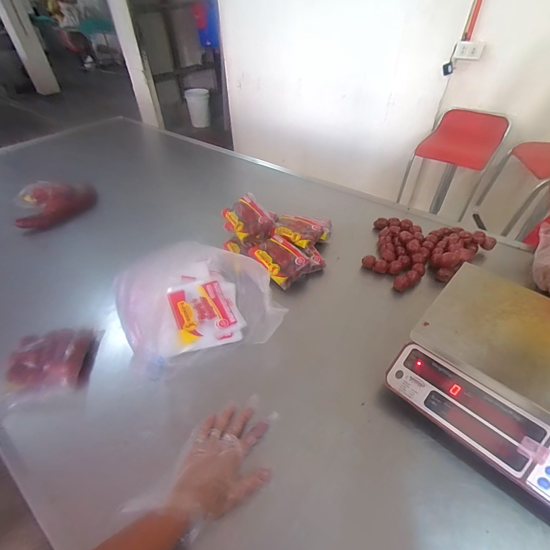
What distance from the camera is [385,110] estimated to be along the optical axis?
207.4 centimetres

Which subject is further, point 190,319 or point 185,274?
point 185,274

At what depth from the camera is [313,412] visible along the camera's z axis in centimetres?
52.7

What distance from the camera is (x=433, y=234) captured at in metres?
0.855

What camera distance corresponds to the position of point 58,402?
0.509 meters

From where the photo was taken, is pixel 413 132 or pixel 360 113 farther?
pixel 360 113

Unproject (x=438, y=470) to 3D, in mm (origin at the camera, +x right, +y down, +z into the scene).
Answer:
(247, 296, 452)

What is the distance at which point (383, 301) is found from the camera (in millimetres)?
747

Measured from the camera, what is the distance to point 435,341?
0.492 meters

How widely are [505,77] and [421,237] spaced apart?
1.375 meters

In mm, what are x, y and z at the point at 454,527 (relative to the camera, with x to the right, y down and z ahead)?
(244, 345, 407)

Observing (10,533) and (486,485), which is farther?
(10,533)

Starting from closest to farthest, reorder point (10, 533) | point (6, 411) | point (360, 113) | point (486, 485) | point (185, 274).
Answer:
point (486, 485) < point (6, 411) < point (185, 274) < point (10, 533) < point (360, 113)

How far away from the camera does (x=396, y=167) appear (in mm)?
2185

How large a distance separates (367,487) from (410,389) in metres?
0.162

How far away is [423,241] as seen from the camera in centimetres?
83.1

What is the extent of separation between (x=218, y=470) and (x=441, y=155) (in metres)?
1.801

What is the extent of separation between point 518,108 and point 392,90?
722mm

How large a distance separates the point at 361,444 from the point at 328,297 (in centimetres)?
34.4

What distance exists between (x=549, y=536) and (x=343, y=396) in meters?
0.310

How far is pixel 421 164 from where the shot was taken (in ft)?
6.647

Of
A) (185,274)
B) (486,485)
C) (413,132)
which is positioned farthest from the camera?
(413,132)

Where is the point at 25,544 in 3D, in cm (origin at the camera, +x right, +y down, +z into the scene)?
(-86.4, 93.1, 103.4)
